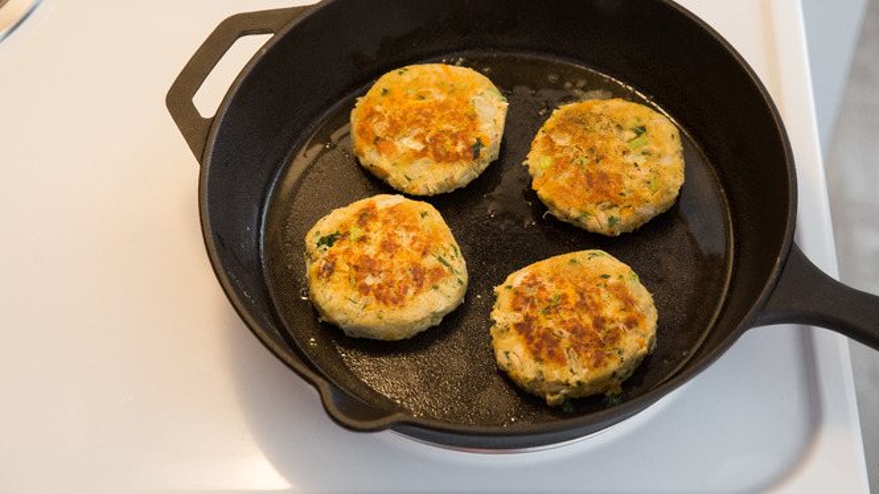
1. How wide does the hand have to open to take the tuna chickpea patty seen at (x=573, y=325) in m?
0.085 metres
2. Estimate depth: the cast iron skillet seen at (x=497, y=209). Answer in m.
0.723 metres
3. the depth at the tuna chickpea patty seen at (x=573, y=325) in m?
0.651 metres
